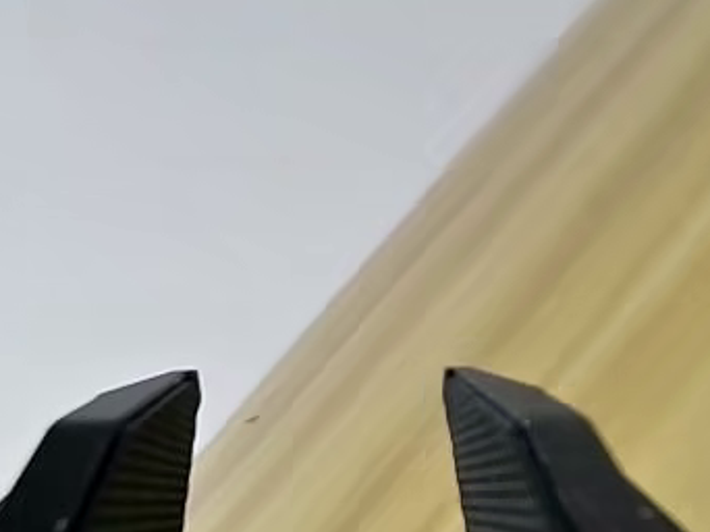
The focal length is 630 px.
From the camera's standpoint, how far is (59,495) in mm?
58

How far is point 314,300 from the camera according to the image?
1.609ft

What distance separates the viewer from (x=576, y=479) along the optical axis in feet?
0.21

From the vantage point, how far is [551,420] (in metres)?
0.07

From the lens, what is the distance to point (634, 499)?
0.06 meters

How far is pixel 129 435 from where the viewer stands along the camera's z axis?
0.220 ft

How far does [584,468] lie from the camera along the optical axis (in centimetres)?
6.6
